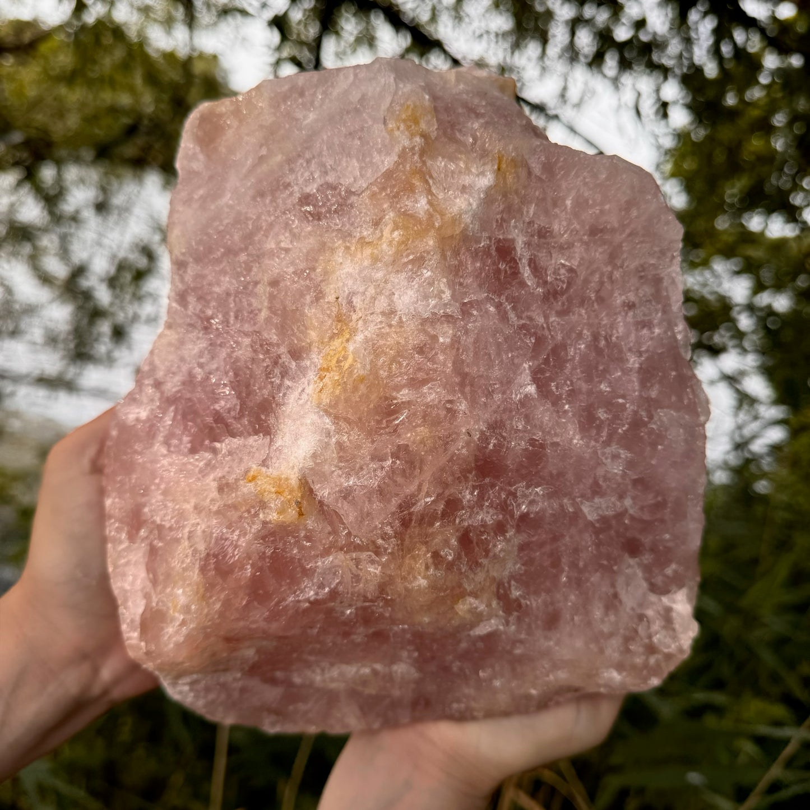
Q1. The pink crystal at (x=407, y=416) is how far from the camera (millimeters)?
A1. That's 433 millimeters.

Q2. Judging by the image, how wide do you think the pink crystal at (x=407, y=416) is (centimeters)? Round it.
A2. Maybe 24 centimeters.

